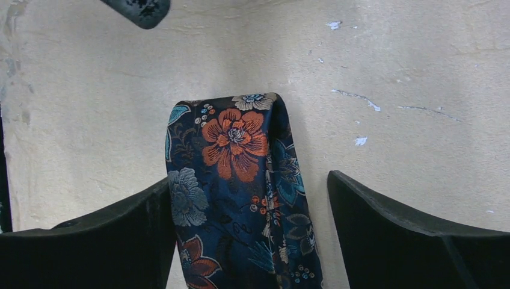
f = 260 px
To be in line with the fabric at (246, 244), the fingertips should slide 0.4 centimetres left.
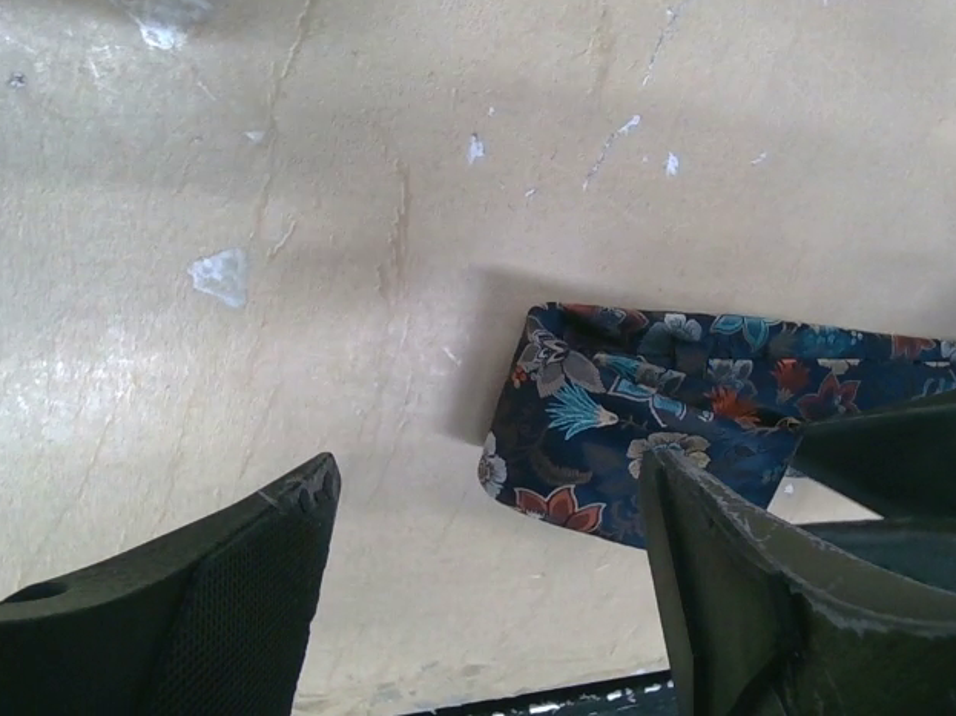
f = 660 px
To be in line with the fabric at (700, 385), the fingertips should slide 6.9 centimetres right.
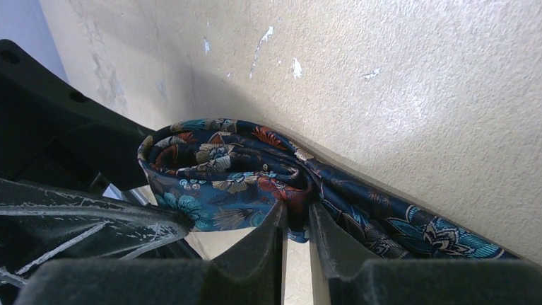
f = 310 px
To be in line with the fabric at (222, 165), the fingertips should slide 3.6 centimetres left.
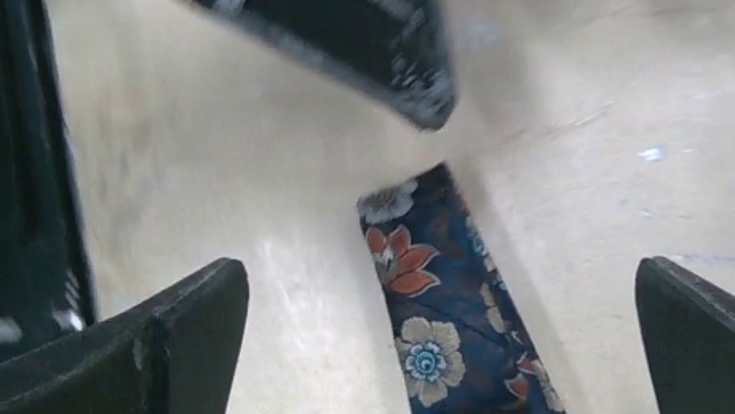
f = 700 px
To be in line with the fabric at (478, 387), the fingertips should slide 1.2 centimetres right.
